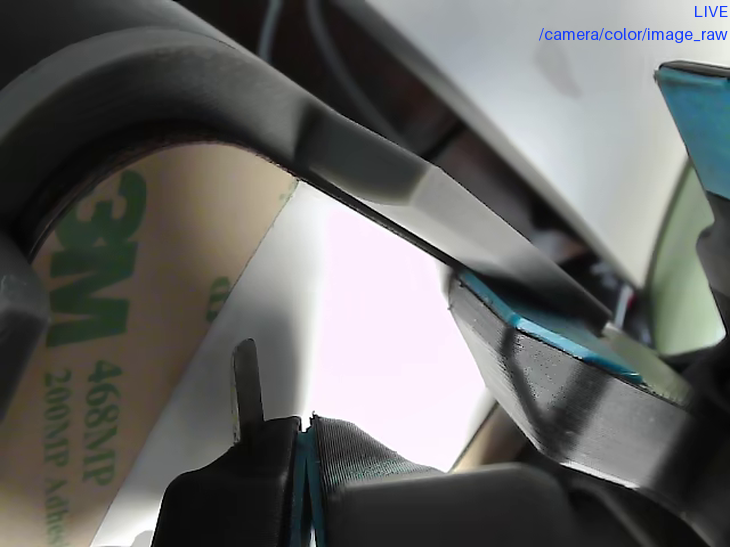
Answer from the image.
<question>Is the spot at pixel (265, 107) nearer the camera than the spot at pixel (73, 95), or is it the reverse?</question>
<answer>spot at pixel (73, 95)</answer>
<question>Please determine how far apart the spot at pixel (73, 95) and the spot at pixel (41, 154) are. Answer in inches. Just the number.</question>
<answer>0.3</answer>
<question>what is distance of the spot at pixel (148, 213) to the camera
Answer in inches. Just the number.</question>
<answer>3.6</answer>
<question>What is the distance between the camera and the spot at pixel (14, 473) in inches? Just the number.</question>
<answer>3.7</answer>
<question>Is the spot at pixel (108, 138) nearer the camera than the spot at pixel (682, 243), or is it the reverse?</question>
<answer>spot at pixel (108, 138)</answer>
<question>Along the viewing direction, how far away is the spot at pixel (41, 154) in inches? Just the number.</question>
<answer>3.3</answer>
